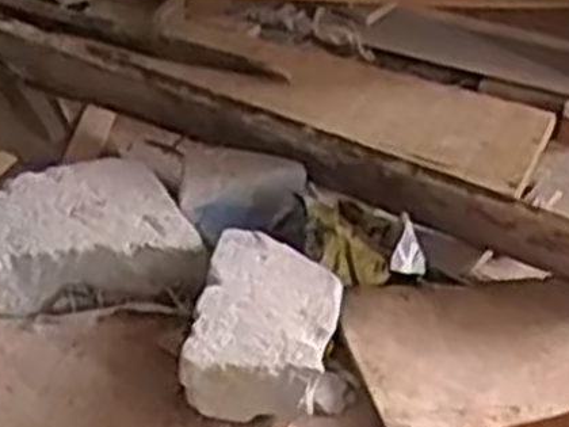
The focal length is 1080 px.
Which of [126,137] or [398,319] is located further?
[126,137]

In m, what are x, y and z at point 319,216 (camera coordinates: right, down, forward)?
(0.034, 0.003, 1.072)

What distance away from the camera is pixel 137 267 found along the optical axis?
1.01 m

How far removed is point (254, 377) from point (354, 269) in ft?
0.69

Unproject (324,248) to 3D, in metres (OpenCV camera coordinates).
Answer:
(0.039, 0.035, 1.056)

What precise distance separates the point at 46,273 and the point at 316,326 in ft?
0.87

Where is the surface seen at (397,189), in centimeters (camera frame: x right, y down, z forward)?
(11.3, -2.4, 108.3)

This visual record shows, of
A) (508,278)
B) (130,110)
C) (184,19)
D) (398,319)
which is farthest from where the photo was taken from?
(184,19)

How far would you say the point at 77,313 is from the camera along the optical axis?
101.7 centimetres

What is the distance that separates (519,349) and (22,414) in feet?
1.49

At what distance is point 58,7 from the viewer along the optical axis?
142.9 cm

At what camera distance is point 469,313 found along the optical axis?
1.04m

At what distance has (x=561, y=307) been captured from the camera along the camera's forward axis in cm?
107.5

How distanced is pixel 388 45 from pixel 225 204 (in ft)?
1.58

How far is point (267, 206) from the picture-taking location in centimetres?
113.0

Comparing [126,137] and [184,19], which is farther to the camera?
[184,19]

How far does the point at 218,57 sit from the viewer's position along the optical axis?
4.585 ft

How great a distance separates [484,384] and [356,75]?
1.738 ft

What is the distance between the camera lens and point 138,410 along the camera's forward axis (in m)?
0.93

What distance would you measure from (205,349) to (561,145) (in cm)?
66.2

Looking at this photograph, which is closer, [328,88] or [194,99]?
[194,99]

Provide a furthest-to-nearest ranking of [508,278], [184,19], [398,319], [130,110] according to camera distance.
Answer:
[184,19]
[130,110]
[508,278]
[398,319]

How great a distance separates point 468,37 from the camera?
1481 millimetres
